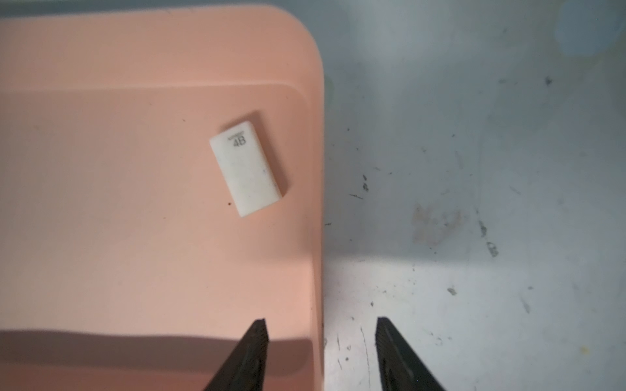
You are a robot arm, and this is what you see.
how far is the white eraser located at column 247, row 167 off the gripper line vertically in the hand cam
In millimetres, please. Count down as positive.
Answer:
-48
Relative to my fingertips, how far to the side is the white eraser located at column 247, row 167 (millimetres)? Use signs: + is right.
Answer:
-40
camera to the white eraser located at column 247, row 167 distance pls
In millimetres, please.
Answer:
125
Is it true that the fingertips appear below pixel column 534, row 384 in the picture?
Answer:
no
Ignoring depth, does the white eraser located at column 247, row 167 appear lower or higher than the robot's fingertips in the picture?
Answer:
higher
